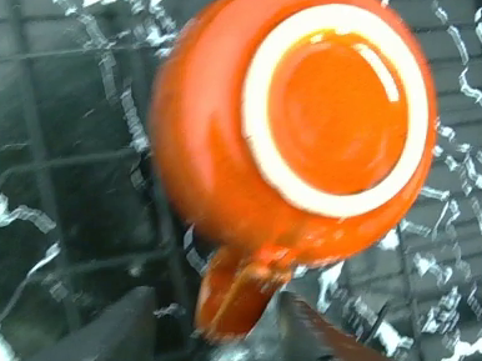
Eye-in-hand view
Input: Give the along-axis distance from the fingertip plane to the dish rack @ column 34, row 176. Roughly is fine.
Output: 2 in
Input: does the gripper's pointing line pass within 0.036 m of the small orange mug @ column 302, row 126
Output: no
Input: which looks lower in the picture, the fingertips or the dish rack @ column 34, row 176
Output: the fingertips
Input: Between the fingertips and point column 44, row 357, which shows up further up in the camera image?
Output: the fingertips
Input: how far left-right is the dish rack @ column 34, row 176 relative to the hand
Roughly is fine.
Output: 3 in to the left
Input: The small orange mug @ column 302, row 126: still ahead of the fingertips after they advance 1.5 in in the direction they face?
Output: no
